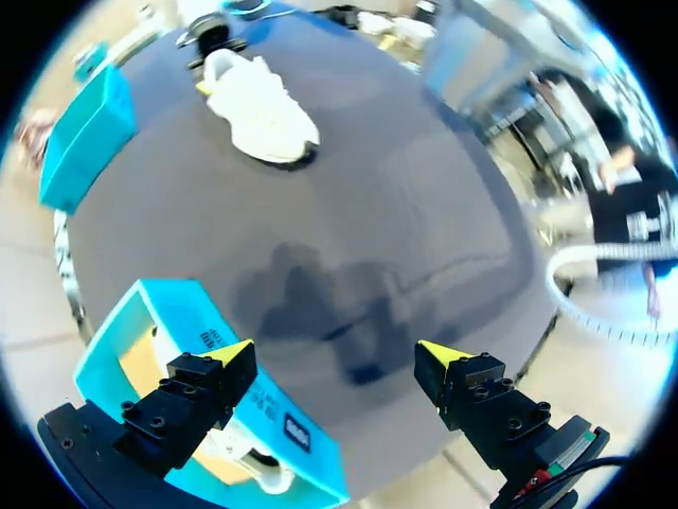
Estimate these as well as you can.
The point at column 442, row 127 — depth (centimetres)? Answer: About 38.7 cm.
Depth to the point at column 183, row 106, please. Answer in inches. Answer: Its depth is about 12.4 in.
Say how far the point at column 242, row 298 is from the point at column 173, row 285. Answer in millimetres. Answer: Straight line: 108 mm.
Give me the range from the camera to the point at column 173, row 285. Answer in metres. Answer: 0.221 m or so.
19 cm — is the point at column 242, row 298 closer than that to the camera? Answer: no
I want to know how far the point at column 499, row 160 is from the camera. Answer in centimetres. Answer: It's 134.3 cm away.
